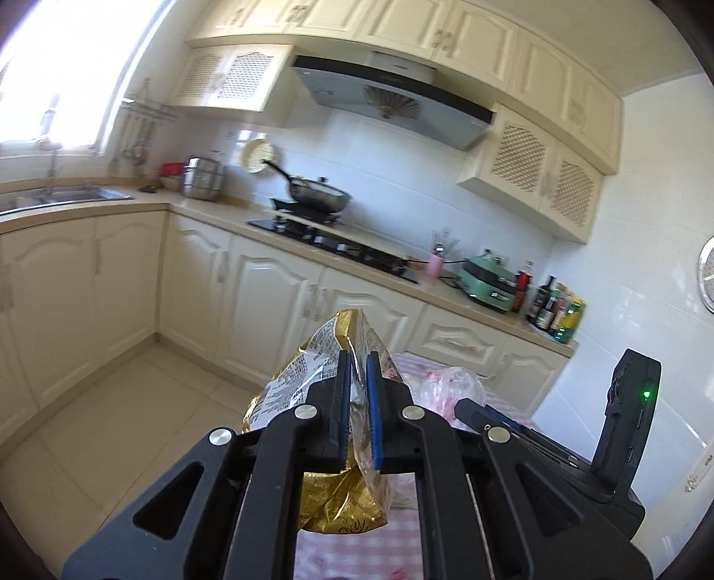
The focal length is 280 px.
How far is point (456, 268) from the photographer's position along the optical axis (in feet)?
4.86

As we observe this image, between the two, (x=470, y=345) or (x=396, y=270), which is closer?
(x=470, y=345)

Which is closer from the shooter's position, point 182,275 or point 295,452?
point 295,452

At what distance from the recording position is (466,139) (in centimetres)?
115.7

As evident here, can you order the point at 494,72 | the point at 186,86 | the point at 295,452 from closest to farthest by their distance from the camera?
the point at 295,452 → the point at 494,72 → the point at 186,86

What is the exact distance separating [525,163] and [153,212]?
5.692ft

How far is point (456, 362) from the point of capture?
42.35 inches

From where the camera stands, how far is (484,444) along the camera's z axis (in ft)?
0.21

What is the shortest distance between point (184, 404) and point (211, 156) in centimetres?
132.1

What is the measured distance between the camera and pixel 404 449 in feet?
0.22

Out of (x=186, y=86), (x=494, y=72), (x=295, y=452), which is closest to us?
(x=295, y=452)

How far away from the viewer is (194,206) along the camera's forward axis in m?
1.11

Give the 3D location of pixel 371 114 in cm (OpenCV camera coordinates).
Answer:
(8.0, -98.1, 131.2)

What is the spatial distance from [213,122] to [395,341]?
1.77 meters

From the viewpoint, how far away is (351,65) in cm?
86.2

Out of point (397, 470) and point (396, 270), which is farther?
point (396, 270)

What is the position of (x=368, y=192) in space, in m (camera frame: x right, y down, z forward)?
(0.065, -0.550, 1.475)

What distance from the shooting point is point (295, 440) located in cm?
6.6

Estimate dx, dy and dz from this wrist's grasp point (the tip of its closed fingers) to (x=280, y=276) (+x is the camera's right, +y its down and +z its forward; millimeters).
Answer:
(-300, -89, 922)

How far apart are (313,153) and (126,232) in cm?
109.1

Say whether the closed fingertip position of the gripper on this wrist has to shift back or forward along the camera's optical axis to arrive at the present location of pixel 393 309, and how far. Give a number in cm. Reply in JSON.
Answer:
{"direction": "forward", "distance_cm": 91.1}

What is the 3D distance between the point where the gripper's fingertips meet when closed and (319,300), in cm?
94.3

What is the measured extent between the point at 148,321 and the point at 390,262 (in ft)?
4.20

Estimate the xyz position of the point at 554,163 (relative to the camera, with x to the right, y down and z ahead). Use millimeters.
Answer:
(1012, -649, 1027)

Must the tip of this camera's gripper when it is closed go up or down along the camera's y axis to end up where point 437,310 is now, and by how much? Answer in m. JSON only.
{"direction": "down", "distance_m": 0.042}

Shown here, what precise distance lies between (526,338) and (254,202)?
1633 mm

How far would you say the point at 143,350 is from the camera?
1117mm
